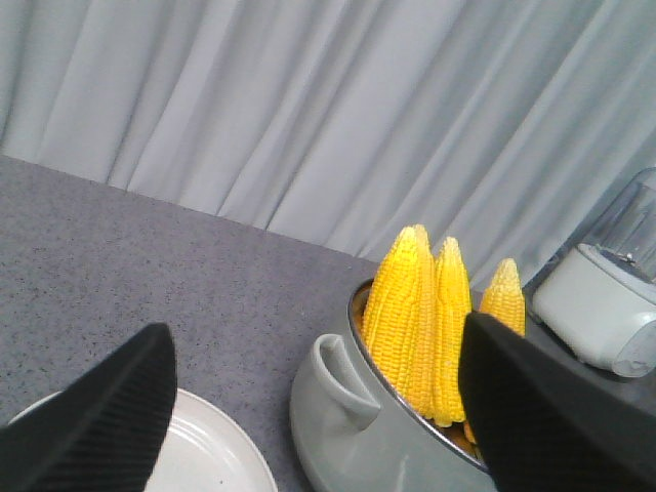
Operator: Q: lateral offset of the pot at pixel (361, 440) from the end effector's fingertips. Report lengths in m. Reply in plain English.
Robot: The lateral move that lines the hand up with the pot at pixel (361, 440) is 0.035 m to the right.
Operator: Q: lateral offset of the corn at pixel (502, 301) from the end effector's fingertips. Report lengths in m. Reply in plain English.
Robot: The lateral move that lines the hand up with the corn at pixel (502, 301) is 0.179 m to the right.
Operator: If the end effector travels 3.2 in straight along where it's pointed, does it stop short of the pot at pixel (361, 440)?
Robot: Yes
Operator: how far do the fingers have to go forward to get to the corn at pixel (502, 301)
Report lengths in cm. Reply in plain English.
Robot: To be level with the corn at pixel (502, 301), the gripper must still advance 31.3 cm.
